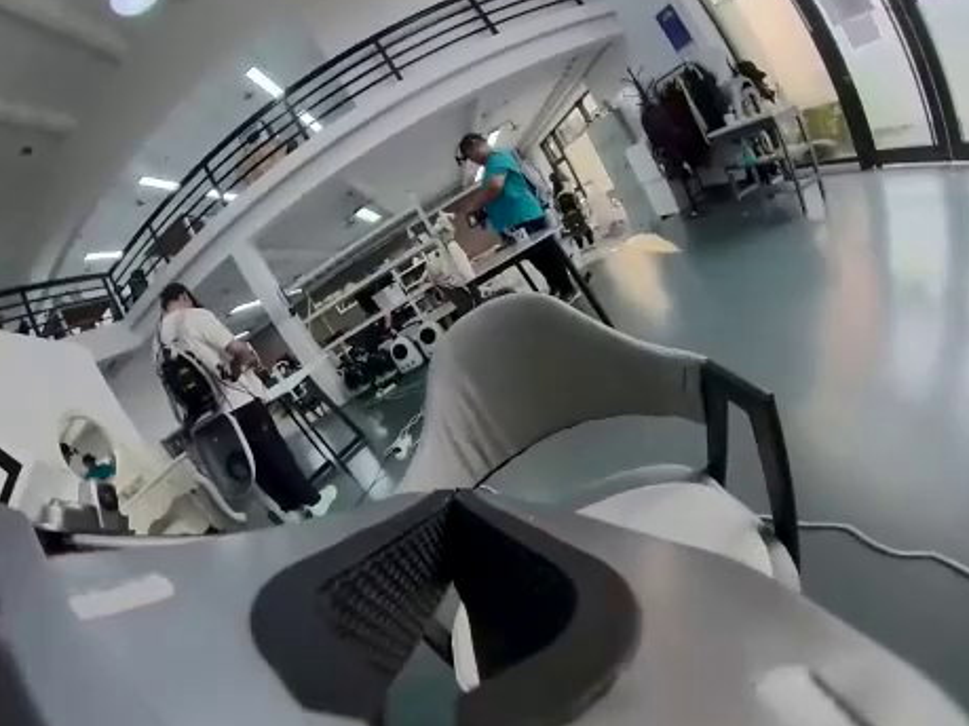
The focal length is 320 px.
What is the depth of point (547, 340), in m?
0.527
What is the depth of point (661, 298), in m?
1.888
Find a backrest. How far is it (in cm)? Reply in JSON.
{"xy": [524, 370], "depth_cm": 55.1}
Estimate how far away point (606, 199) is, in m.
5.420
